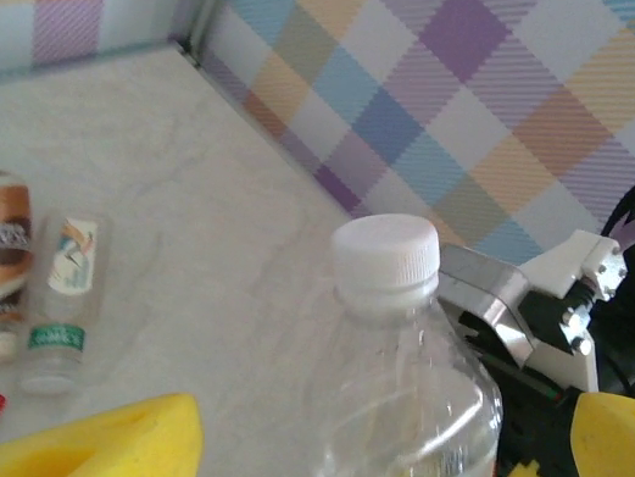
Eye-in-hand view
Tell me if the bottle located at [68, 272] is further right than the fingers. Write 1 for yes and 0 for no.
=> 0
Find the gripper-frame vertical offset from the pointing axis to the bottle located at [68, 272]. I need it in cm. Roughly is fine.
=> down: 14 cm
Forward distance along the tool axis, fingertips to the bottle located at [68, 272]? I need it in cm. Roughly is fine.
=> 29 cm
